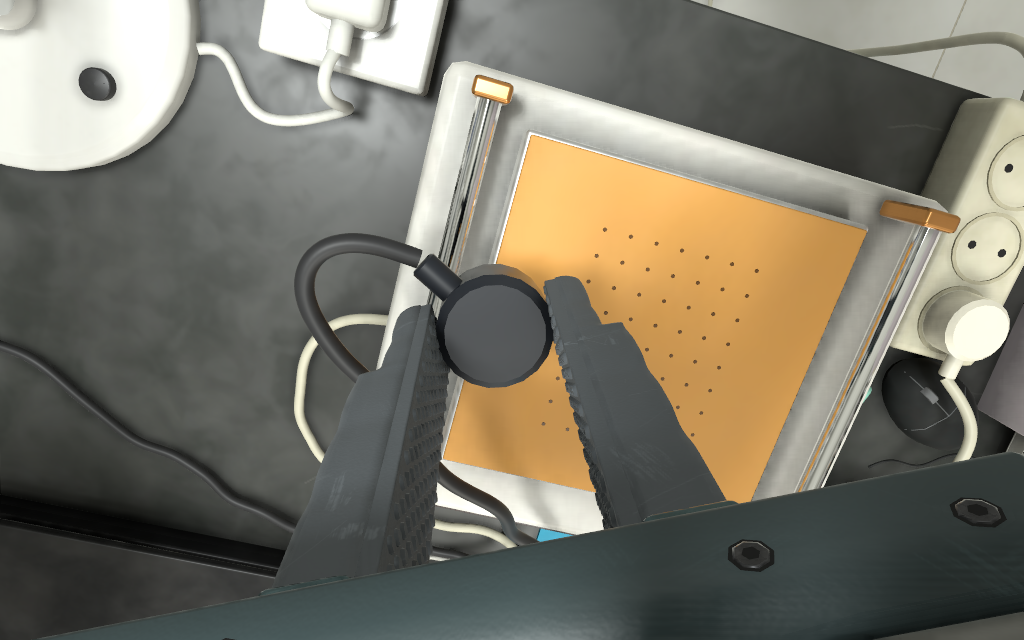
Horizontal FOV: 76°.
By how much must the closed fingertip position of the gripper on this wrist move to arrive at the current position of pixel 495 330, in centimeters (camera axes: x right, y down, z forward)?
(0.0, 0.1, -1.4)

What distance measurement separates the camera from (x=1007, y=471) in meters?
0.073

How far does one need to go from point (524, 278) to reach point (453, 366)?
0.035 metres

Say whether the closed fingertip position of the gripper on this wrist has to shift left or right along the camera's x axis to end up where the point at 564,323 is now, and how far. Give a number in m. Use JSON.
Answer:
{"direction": "right", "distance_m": 0.019}

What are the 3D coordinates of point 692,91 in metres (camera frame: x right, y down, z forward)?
(0.101, -0.128, 0.365)

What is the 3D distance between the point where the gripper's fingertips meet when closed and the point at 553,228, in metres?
0.088

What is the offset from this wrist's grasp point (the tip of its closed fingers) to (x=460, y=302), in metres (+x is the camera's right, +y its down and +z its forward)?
(-0.010, -0.007, -0.017)

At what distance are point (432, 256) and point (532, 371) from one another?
0.152ft

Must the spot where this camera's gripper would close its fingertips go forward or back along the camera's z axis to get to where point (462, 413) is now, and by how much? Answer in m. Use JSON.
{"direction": "forward", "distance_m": 0.098}

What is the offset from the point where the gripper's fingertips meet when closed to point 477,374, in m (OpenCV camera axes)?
(-0.005, 0.015, -0.011)

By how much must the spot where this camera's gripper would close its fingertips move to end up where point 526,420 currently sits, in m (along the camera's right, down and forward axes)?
(0.012, 0.046, 0.100)

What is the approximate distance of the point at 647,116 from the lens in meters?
0.295

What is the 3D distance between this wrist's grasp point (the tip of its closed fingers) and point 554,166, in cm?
9.6

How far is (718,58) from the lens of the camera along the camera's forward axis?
0.361 meters

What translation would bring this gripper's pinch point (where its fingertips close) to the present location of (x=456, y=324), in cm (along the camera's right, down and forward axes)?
(-1.1, -0.1, -1.5)

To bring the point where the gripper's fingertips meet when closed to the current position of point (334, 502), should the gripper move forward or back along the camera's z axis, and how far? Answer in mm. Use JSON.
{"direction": "back", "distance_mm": 96}

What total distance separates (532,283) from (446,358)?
35 mm

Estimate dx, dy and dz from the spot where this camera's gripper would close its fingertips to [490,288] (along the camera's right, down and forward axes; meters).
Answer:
(-0.001, -0.011, -0.017)

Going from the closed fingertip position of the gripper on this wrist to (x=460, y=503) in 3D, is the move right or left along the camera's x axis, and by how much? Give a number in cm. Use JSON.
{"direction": "left", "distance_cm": 2.2}

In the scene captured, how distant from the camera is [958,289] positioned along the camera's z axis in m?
0.368
